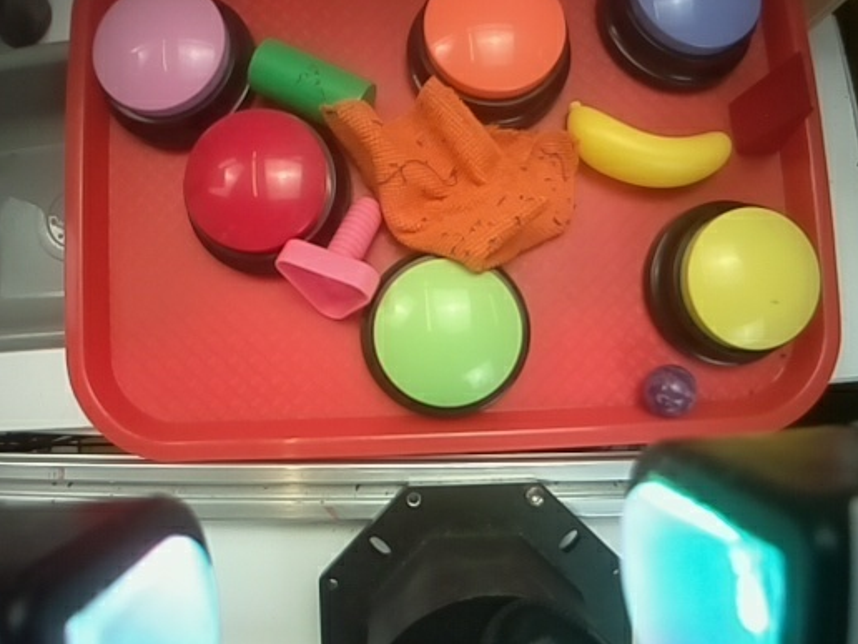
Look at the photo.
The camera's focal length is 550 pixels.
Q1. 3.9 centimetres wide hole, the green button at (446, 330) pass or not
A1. no

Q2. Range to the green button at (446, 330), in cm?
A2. about 25.6 centimetres

